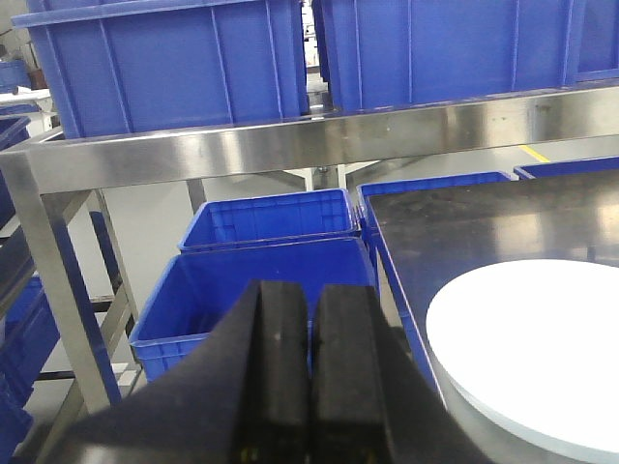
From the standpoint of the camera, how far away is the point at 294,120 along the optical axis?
59.2cm

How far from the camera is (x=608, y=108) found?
0.564m

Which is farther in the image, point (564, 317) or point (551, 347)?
point (564, 317)

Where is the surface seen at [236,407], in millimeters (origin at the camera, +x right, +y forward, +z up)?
(-8, 65, -27)

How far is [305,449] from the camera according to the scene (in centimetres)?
7.6

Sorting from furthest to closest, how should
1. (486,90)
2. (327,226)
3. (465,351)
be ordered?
(327,226)
(486,90)
(465,351)

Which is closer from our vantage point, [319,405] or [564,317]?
[319,405]

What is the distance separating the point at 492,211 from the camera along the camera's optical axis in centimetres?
51.9

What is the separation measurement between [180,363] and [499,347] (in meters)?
0.287

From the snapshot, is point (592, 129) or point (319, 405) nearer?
point (319, 405)

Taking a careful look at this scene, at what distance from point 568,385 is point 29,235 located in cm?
61.1

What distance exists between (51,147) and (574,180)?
0.629m

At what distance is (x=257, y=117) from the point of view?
2.046 feet

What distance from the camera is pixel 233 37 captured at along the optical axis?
0.589 metres

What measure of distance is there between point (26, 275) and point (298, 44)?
846mm

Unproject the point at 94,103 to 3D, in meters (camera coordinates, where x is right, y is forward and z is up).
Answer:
(-0.261, 0.618, 0.137)

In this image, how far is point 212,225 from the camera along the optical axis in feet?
4.465

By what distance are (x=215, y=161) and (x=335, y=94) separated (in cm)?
19.0

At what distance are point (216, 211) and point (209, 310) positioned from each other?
35.5 cm

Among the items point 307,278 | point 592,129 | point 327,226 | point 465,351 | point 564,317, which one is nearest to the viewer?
point 465,351

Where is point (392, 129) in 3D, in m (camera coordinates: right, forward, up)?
(0.114, 0.578, 0.098)

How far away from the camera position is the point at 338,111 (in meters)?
0.628

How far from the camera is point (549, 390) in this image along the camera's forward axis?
278 millimetres
